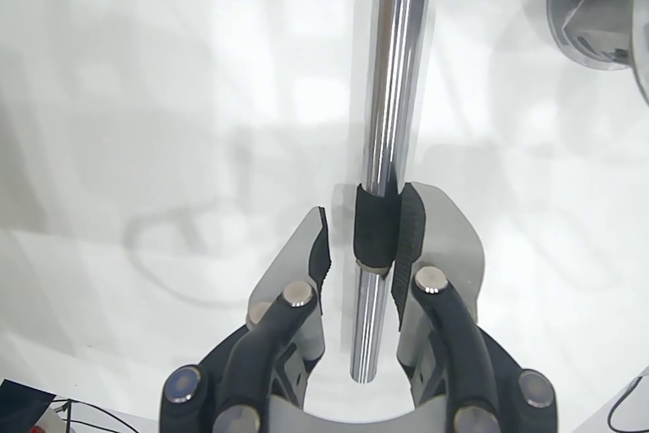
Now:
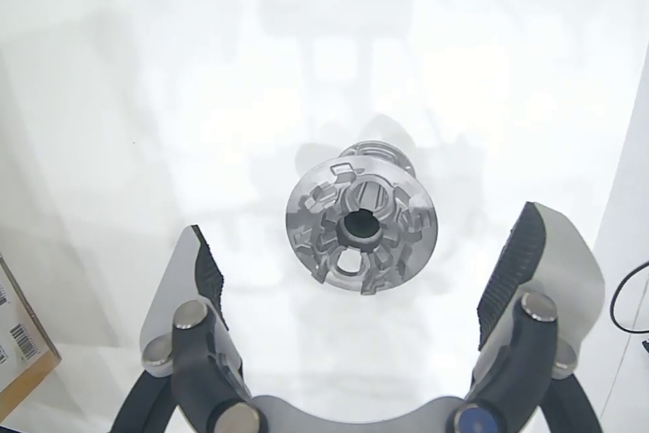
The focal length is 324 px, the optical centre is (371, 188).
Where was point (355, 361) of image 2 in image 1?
hidden
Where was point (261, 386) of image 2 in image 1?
hidden
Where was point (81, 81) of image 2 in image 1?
out of view
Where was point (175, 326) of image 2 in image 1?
on the gripper
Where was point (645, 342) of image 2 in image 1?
hidden
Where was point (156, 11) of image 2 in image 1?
out of view
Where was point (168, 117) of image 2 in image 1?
out of view
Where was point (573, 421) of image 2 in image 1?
on the gripper
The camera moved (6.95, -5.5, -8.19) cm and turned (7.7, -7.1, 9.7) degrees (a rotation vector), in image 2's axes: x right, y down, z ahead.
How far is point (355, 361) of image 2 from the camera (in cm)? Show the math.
Match in image 1: hidden, so can't triangulate
Estimated depth ≈ 23.0 cm
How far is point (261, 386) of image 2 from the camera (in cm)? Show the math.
Match in image 1: hidden, so can't triangulate
Estimated depth ≈ 25.6 cm
